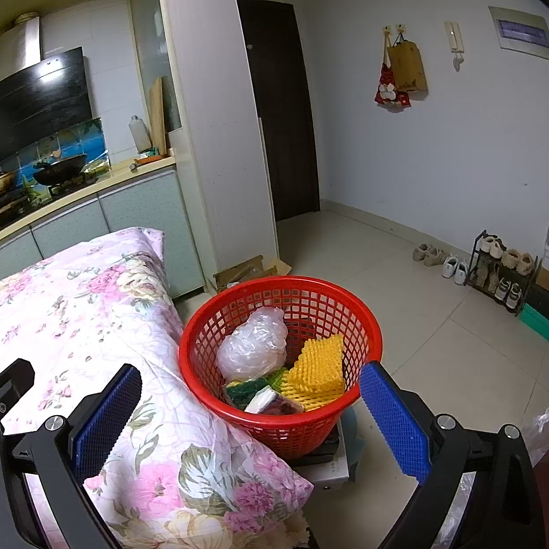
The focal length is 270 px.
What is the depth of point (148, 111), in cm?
127.9
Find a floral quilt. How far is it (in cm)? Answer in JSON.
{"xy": [185, 484], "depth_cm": 14.0}
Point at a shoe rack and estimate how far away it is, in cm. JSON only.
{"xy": [478, 257], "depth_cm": 111.5}
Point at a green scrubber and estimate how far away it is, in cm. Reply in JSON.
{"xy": [242, 392], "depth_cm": 29.1}
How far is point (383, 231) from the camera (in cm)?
188.1
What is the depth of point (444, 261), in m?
1.373
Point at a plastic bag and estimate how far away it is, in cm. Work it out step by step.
Position in the image: (254, 351)
Opposite edges: (246, 320), (258, 377)
Apparent size = sqrt((258 - 246)**2 + (377 - 320)**2) = 58 px
True size ~ 6.6 cm
Depth = focal length * true size / apparent size = 270 * 6.6 / 58 = 30.7 cm
